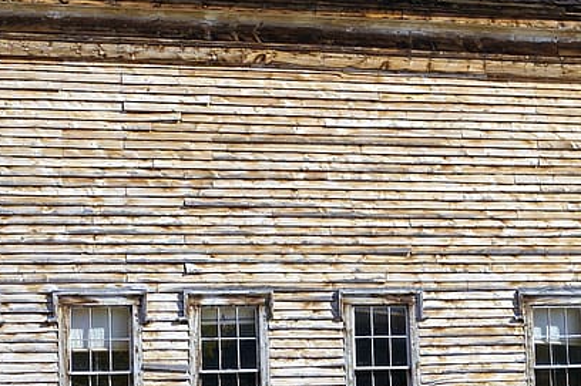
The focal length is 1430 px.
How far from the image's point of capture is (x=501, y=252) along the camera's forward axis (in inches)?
758

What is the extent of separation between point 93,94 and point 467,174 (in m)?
5.15

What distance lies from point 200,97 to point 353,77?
7.01ft

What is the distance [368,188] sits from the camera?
18828 millimetres

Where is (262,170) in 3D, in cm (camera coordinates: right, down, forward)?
(-36, -29, 1845)

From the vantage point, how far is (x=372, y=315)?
18645mm

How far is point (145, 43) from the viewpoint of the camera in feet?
59.5

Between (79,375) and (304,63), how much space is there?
5.00 meters

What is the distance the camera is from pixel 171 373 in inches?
696

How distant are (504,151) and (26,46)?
6550 millimetres

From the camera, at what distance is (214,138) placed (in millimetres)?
18297

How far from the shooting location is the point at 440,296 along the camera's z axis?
18885 millimetres

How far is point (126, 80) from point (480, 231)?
512cm

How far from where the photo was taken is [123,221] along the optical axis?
1776 centimetres

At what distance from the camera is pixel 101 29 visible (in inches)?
706

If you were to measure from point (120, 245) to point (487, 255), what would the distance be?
16.2ft

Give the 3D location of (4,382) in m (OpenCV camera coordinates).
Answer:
(-3.39, 2.25, 16.94)

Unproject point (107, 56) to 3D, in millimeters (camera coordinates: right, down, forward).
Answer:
(-2298, -1717, 17930)
